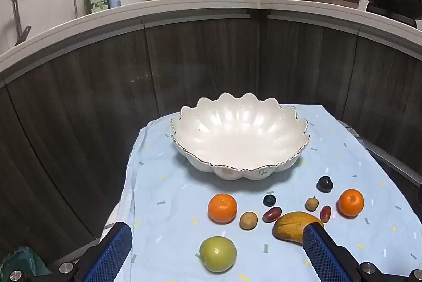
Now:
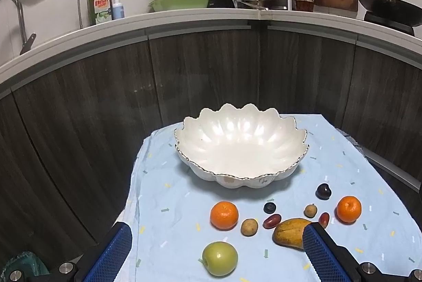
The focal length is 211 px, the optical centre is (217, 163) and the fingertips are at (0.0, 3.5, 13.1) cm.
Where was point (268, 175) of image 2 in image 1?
[268, 166]
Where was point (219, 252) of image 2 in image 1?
[216, 247]
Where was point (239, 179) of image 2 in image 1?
[238, 170]
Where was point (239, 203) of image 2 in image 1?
[238, 195]
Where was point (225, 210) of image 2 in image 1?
[223, 203]
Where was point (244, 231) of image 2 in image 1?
[243, 225]
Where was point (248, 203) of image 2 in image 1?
[247, 196]
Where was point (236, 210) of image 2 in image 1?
[235, 203]
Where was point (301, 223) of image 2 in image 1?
[302, 216]
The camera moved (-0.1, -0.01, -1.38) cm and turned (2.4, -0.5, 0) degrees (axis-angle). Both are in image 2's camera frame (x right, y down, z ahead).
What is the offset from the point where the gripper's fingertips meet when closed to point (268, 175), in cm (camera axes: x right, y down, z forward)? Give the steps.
In image 1: (268, 166)
Lens distortion: small
Corrected for the turn = (268, 166) rotated by (-2.4, 0.5, 0) degrees = (270, 175)
Disparity in x = 270 - 268 = 2 px, too small to triangulate
Depth: about 32.7 cm
Right of the camera: about 8.1 cm
Down from the camera: about 1.8 cm
Offset = (right, down, depth) - fingertips = (8.1, 1.8, 32.7) - (0.0, 3.5, 13.1) = (8.1, -1.7, 19.6) cm
Would the fingertips close on that exact spot? no
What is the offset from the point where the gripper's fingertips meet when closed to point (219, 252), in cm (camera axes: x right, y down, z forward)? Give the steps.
In image 1: (216, 247)
Lens distortion: small
Corrected for the turn = (216, 247) rotated by (-2.4, 0.5, 0) degrees = (218, 257)
Disparity in y = 257 - 252 = 5 px, too small to triangulate
Depth: about 25.2 cm
Right of the camera: about 0.2 cm
Down from the camera: about 11.2 cm
Offset = (right, down, depth) - fingertips = (0.2, 11.2, 25.2) - (0.0, 3.5, 13.1) = (0.2, 7.7, 12.1) cm
Would the fingertips close on that exact spot? no
